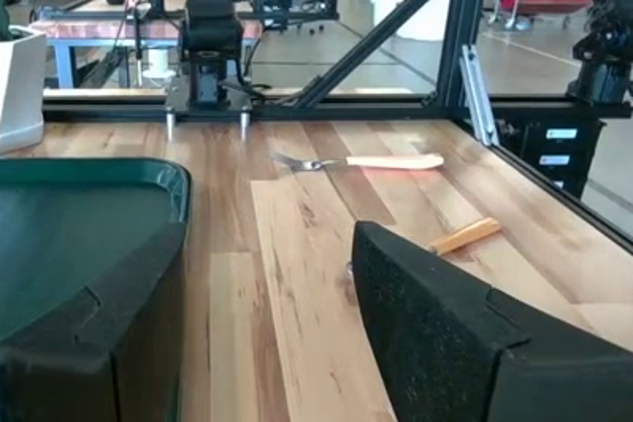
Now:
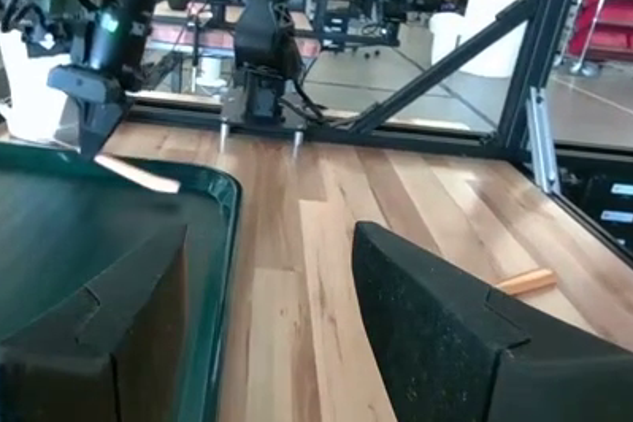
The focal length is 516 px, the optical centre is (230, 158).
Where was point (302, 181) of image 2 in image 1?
[251, 162]
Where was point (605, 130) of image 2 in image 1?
[539, 80]
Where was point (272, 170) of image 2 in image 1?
[221, 155]
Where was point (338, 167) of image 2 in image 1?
[287, 144]
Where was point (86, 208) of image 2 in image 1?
[35, 213]
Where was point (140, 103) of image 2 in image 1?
[83, 103]
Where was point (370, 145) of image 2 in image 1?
[316, 118]
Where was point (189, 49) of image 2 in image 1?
[132, 43]
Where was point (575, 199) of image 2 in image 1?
[513, 148]
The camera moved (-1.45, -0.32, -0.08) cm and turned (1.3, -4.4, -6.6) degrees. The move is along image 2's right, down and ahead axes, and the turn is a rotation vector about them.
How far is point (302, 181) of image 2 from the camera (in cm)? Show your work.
Same point in image 1: (251, 162)
Lens distortion: small
Corrected for the turn = (251, 162) rotated by (-1.3, 4.4, 6.6) degrees = (290, 178)
Parallax in x = 290 - 302 = -12 px
Pixels from centre = 290 - 230 = 60 px
Depth = (focal length * move right - pixels from centre * move ahead) / parallax = (516 * (-1.45) - 60 * (-0.08)) / (-12) = (-748.2 - (-4.8)) / (-12) = -743.4 / (-12) = 61.9 cm
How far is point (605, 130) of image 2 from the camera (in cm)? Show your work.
Same point in image 1: (539, 80)
Lens distortion: small
Corrected for the turn = (539, 80) rotated by (-1.3, 4.4, 6.6) degrees = (601, 128)
Parallax in x = 601 - 605 = -4 px, too small to triangulate
Depth: about 312.0 cm
